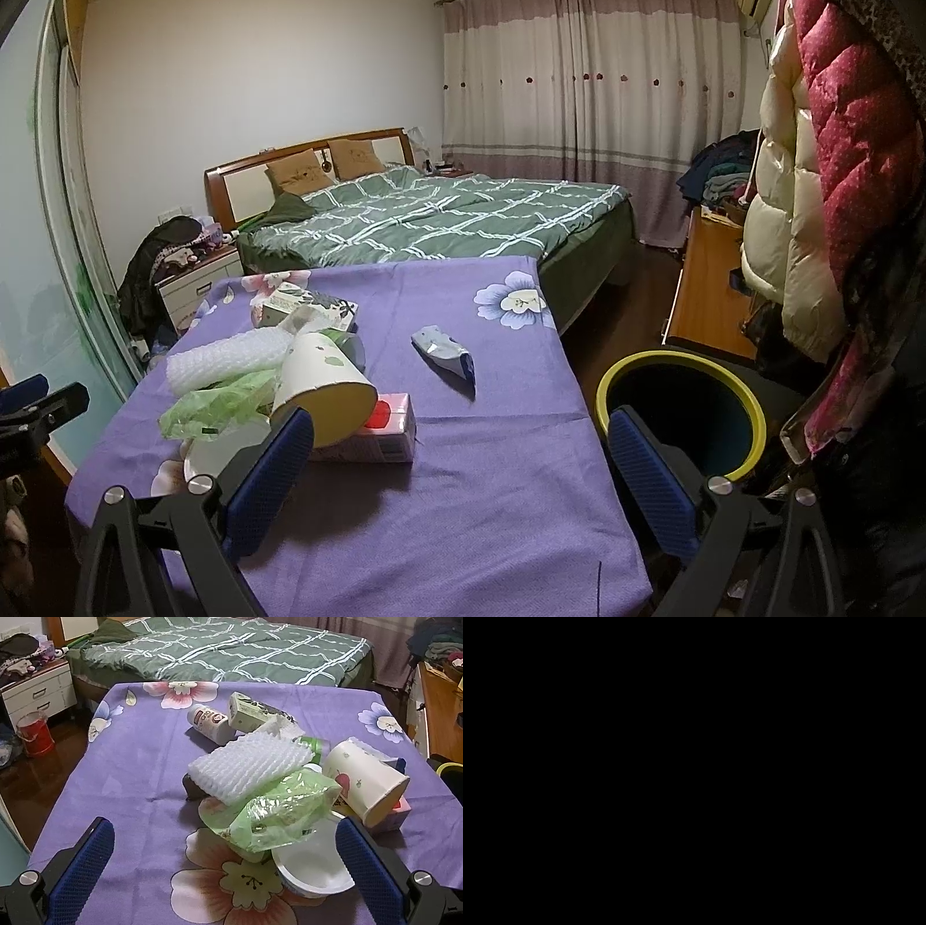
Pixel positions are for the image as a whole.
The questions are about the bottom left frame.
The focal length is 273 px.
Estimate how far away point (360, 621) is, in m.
2.575
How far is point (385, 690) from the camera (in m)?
2.623
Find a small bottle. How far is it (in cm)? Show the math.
Position in the image: (208, 725)
Edge pixels: (203, 735), (219, 711)
Size in the image = √((219 − 203)² + (735 − 711)²) = 29 px
Actual size ≈ 4.5 cm
Distance = focal length × actual size / size in the image = 273 × 4.5 / 29 = 42.4 cm
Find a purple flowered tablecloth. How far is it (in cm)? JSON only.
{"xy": [135, 774], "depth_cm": 38.2}
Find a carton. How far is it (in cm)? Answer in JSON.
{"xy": [246, 716], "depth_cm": 39.2}
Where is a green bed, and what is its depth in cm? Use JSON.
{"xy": [224, 650], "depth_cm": 150.3}
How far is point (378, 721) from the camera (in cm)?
51.2
